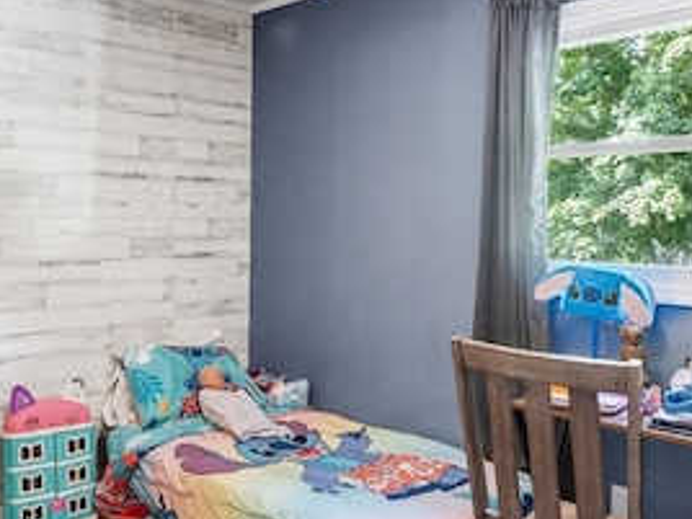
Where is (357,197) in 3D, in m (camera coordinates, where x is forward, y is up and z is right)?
(3.86, 0.29, 0.04)

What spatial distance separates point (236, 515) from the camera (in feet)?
9.28

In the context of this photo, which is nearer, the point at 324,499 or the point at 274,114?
the point at 324,499

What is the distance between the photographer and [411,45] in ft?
11.9

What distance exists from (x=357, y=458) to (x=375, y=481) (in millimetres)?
310

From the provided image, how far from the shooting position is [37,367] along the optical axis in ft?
11.4

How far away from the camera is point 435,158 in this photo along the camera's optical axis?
3557 mm

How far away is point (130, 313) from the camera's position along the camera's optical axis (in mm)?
3835

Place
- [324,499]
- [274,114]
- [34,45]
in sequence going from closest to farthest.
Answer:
[324,499]
[34,45]
[274,114]

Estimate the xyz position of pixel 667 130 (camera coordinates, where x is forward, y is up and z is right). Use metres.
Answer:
(3.03, 0.45, 1.11)

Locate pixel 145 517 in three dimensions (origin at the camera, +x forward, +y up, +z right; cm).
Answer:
(351, -117, -91)

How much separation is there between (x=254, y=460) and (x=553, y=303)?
129 centimetres

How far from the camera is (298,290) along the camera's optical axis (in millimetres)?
4134

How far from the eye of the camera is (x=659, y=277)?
2.95 metres

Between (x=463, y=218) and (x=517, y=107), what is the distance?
524 mm

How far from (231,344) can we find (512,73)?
6.77 ft

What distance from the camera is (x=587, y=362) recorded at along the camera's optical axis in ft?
6.38

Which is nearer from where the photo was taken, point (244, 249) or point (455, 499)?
point (455, 499)

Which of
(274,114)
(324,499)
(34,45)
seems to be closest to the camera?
(324,499)

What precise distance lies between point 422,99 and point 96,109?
1.48 meters

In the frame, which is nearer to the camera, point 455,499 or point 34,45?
point 455,499

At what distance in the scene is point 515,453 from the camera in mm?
2167

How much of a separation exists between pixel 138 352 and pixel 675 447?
2.27 meters
